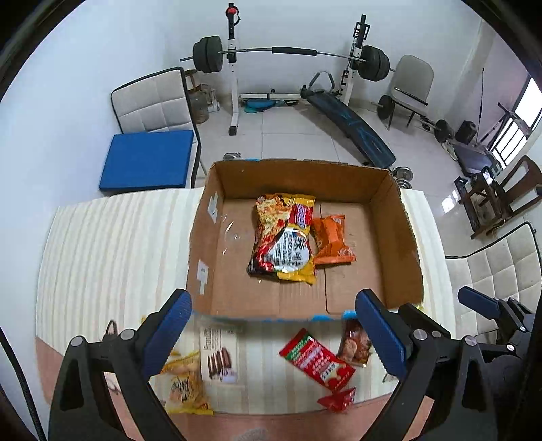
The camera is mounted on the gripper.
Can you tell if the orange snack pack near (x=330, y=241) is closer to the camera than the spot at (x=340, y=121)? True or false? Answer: True.
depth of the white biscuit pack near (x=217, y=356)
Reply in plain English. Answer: It's roughly 29.9 centimeters from the lens.
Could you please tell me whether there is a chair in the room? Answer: Yes, there is.
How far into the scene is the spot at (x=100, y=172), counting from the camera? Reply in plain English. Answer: Somewhere near 68.6 centimeters.
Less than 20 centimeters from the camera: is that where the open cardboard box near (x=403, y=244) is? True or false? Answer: False.
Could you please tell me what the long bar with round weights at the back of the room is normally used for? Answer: It is normally used for lifting weights as exercise.
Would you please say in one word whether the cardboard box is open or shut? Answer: Open
